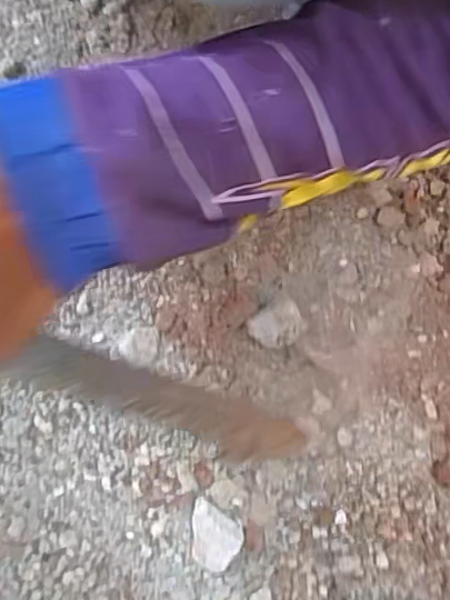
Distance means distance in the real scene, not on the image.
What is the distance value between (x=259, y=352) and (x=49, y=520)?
20.1cm

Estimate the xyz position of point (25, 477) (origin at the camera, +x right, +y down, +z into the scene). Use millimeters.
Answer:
(-146, 130, 548)

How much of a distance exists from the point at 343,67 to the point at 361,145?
0.03m

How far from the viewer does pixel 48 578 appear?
550 mm

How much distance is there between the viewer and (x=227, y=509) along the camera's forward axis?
526mm

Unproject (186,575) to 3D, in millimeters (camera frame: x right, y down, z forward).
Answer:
(-24, 202, 531)

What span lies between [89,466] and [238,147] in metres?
0.38

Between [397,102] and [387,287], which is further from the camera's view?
[387,287]

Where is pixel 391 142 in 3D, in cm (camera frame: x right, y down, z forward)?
(6.4, -6.0, 23.4)

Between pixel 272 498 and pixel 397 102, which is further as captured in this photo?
pixel 272 498

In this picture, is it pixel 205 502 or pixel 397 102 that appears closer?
pixel 397 102

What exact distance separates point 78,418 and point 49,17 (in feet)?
1.13

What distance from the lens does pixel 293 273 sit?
1.750 feet

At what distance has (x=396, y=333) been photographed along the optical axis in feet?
1.71

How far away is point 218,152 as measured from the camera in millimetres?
223

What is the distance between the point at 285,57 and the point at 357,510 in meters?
0.38

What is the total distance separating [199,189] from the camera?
0.742ft

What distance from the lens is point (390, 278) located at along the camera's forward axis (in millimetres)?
502

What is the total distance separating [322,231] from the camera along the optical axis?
50.8 cm

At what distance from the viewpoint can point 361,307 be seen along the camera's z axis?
530mm

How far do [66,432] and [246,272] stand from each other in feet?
0.60
